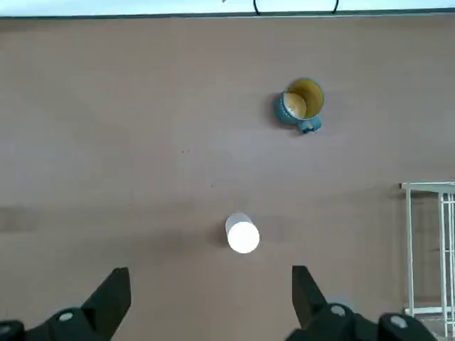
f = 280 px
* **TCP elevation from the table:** 45.7 centimeters.
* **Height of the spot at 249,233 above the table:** 12.6 centimeters.
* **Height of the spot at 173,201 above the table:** 0.0 centimeters.
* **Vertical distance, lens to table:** 61.2 centimeters.
